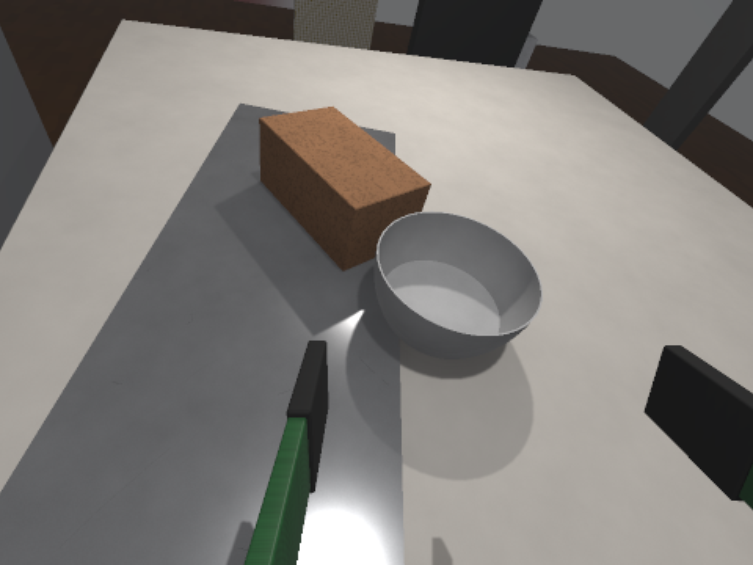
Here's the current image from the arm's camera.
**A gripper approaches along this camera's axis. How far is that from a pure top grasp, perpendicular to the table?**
44°

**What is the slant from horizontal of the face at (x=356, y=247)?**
90°

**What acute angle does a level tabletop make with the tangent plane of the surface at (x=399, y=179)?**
0°

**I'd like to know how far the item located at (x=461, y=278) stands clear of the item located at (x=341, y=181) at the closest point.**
11 mm

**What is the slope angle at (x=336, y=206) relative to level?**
89°

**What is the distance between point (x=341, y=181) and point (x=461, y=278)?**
136 mm

